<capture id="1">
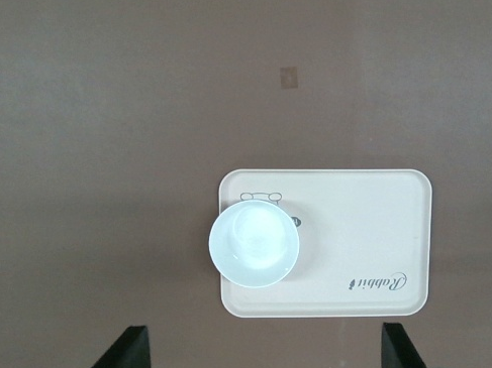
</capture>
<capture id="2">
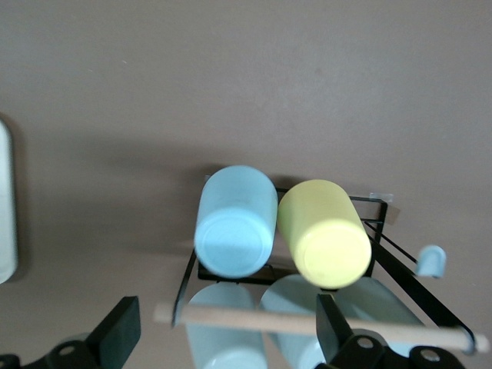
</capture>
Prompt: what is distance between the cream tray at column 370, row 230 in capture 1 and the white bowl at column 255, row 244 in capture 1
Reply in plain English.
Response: Roughly 0.169 metres in a straight line.

